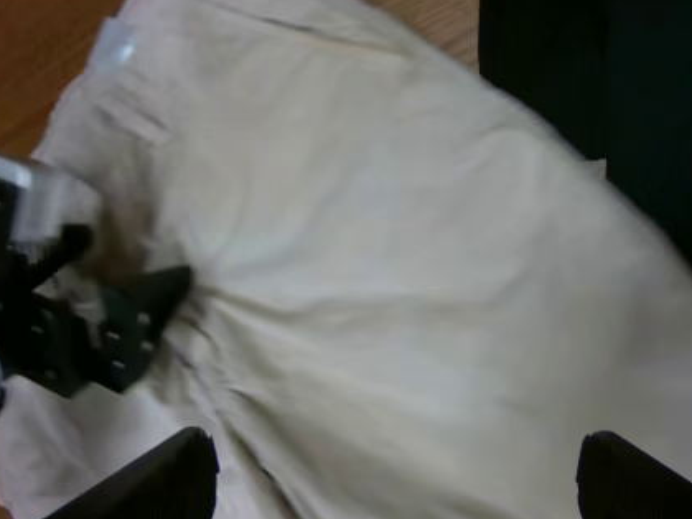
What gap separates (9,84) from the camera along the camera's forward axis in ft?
1.455

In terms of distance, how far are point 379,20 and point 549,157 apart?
0.425 ft

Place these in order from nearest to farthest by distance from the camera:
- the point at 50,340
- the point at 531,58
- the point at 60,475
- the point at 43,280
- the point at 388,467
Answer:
the point at 531,58 < the point at 50,340 < the point at 388,467 < the point at 43,280 < the point at 60,475

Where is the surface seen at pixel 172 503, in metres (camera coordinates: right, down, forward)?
(-0.025, 0.036, 0.080)

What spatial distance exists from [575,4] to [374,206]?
152 mm

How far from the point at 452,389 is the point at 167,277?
19.3 cm

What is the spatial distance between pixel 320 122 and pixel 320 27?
58 millimetres

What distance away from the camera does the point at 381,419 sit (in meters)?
0.328

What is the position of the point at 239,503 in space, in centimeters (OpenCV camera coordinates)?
(-7.0, 16.4, 36.4)

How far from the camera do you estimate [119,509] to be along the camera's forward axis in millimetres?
67

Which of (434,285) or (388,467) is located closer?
(434,285)

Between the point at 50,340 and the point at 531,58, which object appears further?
the point at 50,340

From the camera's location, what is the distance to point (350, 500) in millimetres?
334

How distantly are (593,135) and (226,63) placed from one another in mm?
236

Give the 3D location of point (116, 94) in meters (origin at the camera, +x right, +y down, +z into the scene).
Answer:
(-0.162, -0.117, 0.396)

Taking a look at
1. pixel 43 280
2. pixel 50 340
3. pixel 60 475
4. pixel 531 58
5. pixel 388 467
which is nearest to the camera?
pixel 531 58

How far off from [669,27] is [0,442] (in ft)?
1.830

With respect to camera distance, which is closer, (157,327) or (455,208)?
(455,208)

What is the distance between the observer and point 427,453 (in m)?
0.317

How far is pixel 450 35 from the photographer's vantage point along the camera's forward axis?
29.9 centimetres

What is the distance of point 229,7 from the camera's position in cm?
35.7

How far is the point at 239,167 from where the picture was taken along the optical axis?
358 mm

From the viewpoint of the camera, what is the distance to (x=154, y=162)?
15.11 inches
